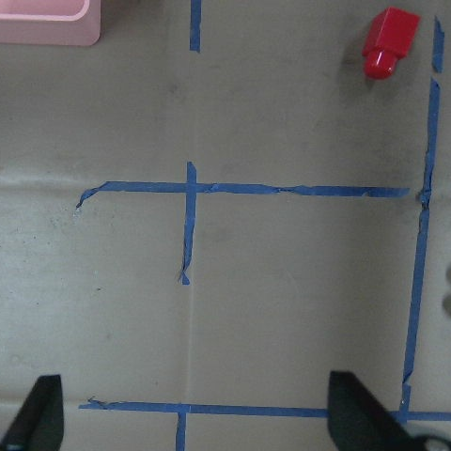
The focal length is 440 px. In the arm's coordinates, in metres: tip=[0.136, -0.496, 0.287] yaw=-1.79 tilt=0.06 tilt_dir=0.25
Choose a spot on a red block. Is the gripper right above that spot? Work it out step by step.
Red block: pixel (394, 28)
Spot straight below the gripper: (180, 263)
Gap right in the picture ≈ 0.198 m
Gap up in the picture ≈ 0.215 m
Picture right, in the arm's axes = (cos(yaw), sin(yaw)) = (cos(-1.79), sin(-1.79)) = (-0.217, -0.976)
Picture up, in the arm's axes = (-sin(yaw), cos(yaw)) = (0.976, -0.217)
Move = gap right · picture right + gap up · picture up = 0.198 · (-0.217, -0.976) + 0.215 · (0.976, -0.217) = (0.167, -0.240) m
Target = tip + move = (0.136, -0.496) + (0.167, -0.240) = (0.303, -0.736) m
Distance to move = √(0.167² + (-0.240)²) = 0.292 m
Lined up (within 0.02 m)? 0.292 ≥ 0.02, so no
